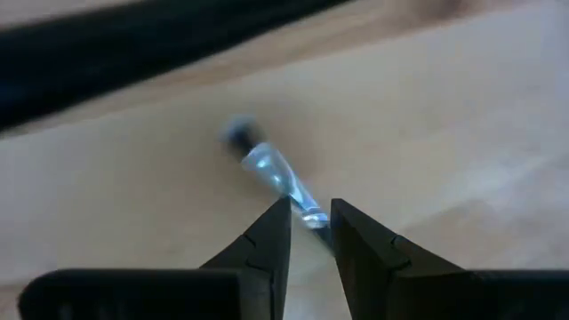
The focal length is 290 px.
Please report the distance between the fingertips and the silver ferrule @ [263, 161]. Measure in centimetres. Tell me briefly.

2.8 cm away.

